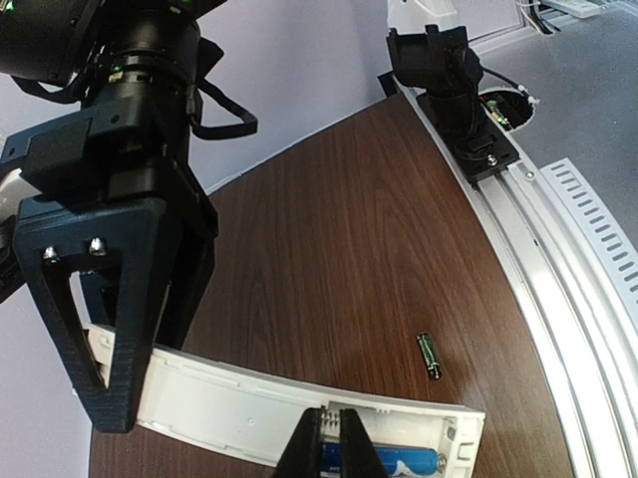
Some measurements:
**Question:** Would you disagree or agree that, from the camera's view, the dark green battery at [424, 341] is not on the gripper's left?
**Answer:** agree

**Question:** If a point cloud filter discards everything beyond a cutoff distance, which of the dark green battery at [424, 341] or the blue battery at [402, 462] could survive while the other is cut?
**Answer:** the blue battery

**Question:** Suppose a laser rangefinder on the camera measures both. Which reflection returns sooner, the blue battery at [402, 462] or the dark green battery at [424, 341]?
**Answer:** the blue battery

